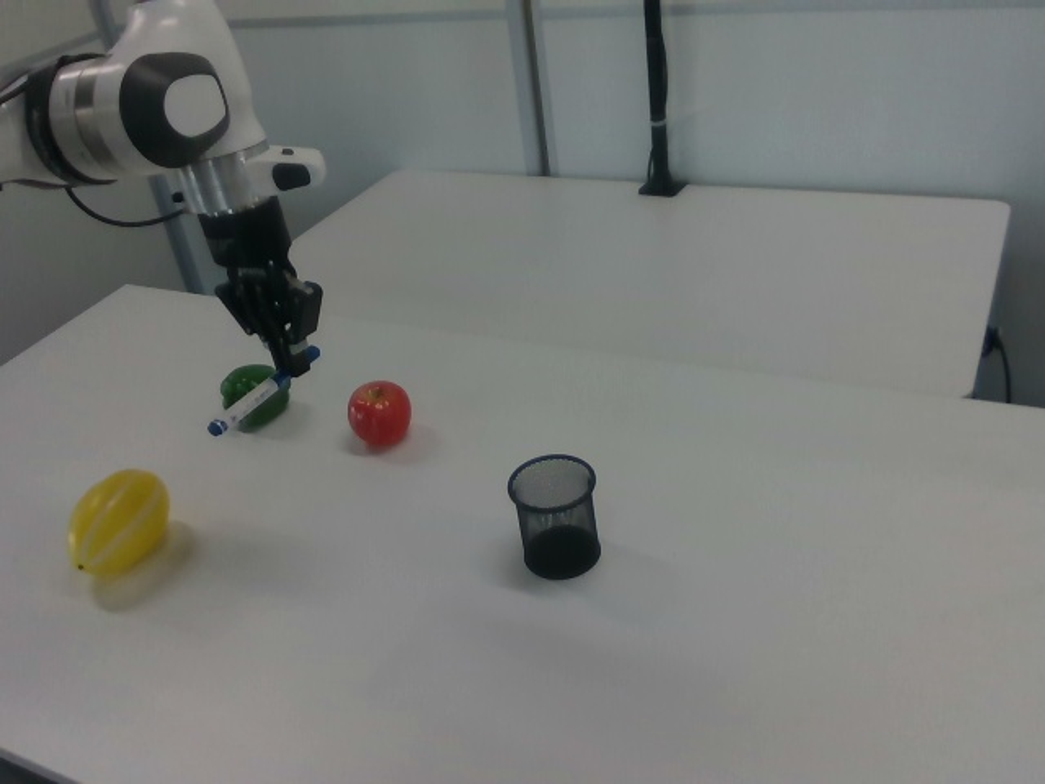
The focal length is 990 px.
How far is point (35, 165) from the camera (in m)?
0.809
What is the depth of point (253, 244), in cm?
91.3
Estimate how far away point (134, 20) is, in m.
0.817
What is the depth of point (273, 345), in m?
0.996
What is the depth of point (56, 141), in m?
0.791
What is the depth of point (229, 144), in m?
0.870
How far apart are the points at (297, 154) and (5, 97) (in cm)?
23.8
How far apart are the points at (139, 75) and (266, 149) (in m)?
0.156
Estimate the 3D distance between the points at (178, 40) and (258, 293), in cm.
23.7
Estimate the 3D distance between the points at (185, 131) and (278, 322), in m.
0.221
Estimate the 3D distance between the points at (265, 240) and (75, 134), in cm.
18.8
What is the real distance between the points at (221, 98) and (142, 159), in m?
0.091
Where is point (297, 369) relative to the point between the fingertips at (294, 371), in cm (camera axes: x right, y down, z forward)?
0.7, -0.1, -1.7
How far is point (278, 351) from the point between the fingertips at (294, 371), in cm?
2.6
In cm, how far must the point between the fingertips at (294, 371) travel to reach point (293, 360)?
2.6
